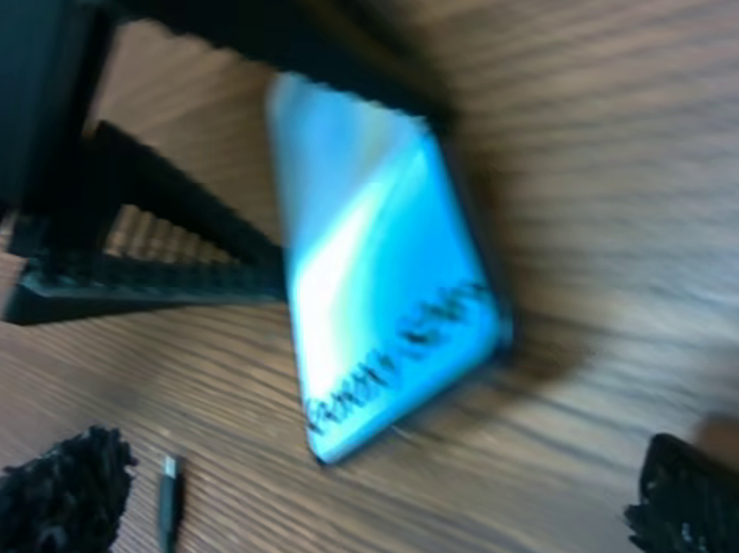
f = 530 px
how far in front of the tool tip is the phone at pixel (400, 302), along the approach
[centimeters]
Roughly 3.3 centimetres.
Does the hand have to go higher or lower in its camera image to point at the phone at pixel (400, 302)?
Up.
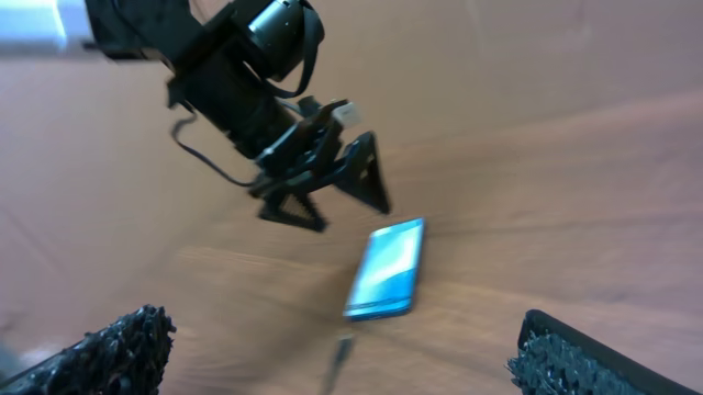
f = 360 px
how far in front of the tool tip is the phone at pixel (379, 300), along the approach
[centimeters]
Roughly 22.8 centimetres.
